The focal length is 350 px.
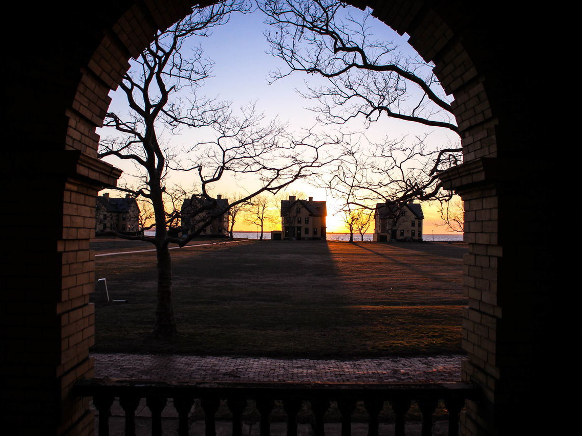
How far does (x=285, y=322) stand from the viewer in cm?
1124

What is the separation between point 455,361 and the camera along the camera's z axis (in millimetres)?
8034

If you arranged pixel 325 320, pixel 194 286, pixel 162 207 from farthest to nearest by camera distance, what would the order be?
pixel 194 286, pixel 325 320, pixel 162 207

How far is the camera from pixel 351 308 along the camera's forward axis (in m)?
13.4

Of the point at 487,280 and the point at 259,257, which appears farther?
the point at 259,257

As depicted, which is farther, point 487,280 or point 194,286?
point 194,286

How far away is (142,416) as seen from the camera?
5.15 meters

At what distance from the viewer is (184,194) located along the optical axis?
33.2 ft

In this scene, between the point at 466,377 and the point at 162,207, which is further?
the point at 162,207

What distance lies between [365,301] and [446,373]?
24.6ft

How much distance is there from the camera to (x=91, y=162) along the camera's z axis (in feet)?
11.1

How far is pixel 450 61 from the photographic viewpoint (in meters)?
3.50

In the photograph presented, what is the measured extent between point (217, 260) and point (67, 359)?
1141 inches

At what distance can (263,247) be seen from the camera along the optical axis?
170 feet

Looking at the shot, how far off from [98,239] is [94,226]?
6933 cm

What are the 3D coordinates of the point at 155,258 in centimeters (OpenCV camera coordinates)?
(-1214, 365, 3192)

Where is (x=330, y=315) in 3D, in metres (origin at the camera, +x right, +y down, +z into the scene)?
(1.40, 3.41, 12.26)

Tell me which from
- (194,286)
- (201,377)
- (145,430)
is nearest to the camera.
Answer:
(145,430)

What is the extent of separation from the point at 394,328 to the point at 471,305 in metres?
7.67

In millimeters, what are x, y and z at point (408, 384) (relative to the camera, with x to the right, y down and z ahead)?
(1101, 1567, 3264)

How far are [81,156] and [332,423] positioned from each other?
4601 mm

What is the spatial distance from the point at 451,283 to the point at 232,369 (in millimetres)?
16427

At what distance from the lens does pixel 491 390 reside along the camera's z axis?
3171 millimetres
